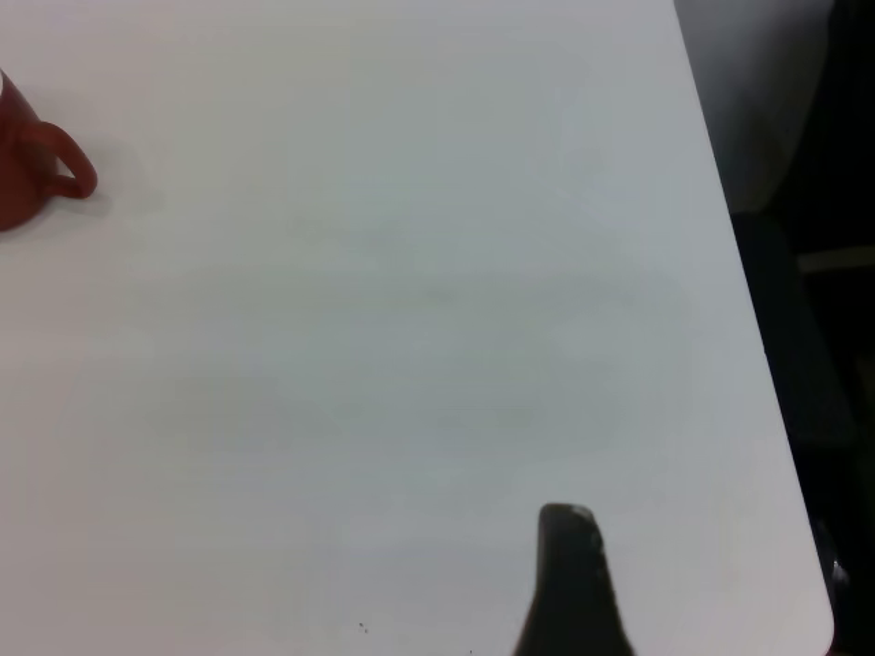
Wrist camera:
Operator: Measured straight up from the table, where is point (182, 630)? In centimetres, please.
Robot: about 0.0 centimetres
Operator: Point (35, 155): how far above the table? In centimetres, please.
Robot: about 5.5 centimetres
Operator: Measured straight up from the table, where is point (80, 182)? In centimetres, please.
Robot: about 3.4 centimetres
